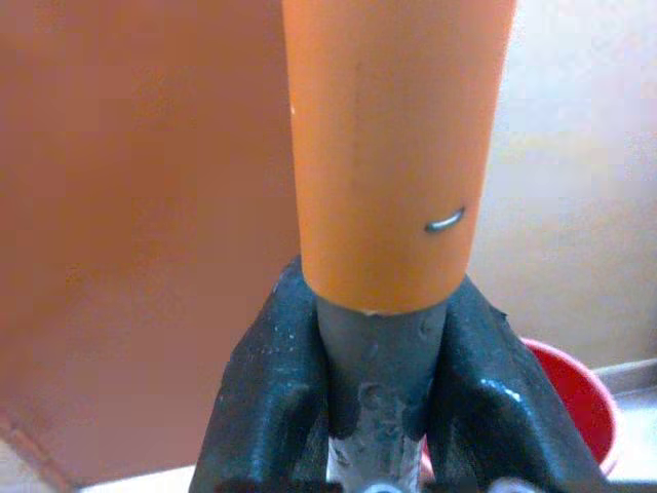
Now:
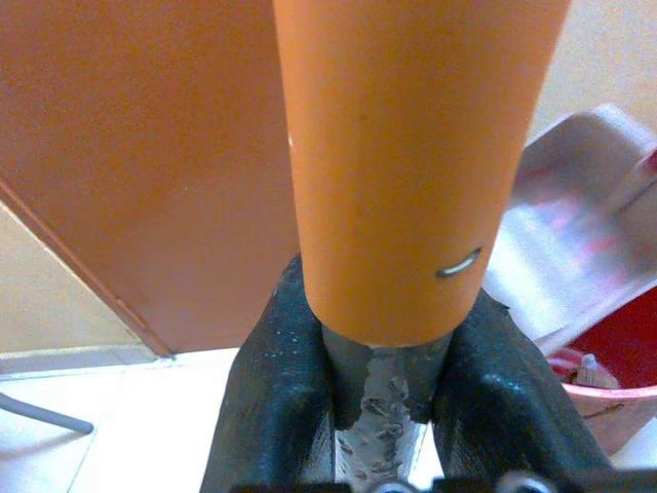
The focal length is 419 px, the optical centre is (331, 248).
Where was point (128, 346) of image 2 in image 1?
[19, 486]
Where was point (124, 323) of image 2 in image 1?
[19, 457]
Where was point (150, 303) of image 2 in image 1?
[55, 429]
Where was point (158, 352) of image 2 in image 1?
[58, 489]
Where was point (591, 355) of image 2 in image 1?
hidden
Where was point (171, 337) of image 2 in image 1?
[77, 467]
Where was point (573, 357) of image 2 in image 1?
hidden
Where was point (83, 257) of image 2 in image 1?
out of view
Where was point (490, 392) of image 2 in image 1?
on the gripper
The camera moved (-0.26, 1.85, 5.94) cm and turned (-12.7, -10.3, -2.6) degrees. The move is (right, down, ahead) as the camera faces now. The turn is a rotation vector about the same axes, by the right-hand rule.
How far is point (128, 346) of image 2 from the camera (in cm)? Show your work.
In image 1: (19, 486)
Lens distortion: small
With the camera's turn undone = (19, 486) rotated by (12.7, 10.3, 2.6) degrees = (136, 348)
Shift in x = 136 - 128 = 8 px, too small to triangulate
Estimated depth ≈ 103.3 cm
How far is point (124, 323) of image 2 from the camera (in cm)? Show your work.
In image 1: (19, 457)
Lens distortion: small
With the camera's turn undone = (19, 457) rotated by (12.7, 10.3, 2.6) degrees = (135, 326)
Shift in x = 135 - 124 = 11 px
Pixels from centre = 135 - 331 = -196 px
Depth = (focal length × move right - pixels from centre × move ahead) / shift = (419 × (-0.26) - (-196) × 5.94) / 11 = (-108.94 - (-1164.24)) / 11 = 1055.3 / 11 = 95.9 cm
